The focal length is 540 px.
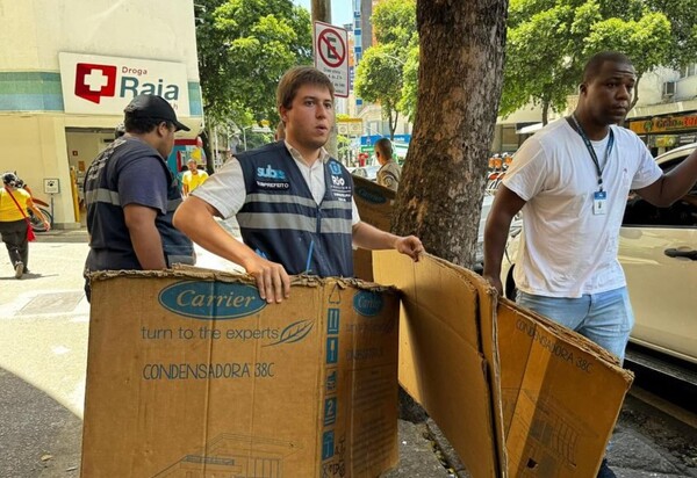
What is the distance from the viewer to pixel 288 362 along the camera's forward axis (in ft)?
4.97

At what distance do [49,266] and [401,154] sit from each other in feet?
76.8

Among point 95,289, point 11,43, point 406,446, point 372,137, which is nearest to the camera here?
point 95,289

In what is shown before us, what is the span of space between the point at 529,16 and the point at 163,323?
18750 millimetres

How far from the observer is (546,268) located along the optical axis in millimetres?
2303

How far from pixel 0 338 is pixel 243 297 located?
462 centimetres

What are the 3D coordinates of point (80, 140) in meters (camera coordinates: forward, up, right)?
(14.52, 2.63, -7.18)

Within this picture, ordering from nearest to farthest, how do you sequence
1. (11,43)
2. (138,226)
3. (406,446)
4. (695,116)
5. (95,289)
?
(95,289), (138,226), (406,446), (11,43), (695,116)

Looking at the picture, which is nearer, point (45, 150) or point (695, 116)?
point (45, 150)

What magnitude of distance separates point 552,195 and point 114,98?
37.8ft

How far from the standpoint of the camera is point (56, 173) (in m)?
12.3

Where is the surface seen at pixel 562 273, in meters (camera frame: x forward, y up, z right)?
(2.28, -0.14, 0.90)

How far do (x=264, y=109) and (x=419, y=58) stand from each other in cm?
1661

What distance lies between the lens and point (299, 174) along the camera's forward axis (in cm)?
190

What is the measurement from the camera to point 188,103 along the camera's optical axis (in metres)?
12.9

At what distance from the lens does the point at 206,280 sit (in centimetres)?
140

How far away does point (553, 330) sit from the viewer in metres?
1.55

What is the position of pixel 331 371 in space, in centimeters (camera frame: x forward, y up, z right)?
(160, -39, -5)

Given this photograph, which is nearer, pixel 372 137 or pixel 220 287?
pixel 220 287

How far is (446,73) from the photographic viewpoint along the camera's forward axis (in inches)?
111

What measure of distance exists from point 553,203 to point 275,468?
4.98 ft

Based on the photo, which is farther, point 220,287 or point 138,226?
point 138,226

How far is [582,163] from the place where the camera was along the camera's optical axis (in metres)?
2.22
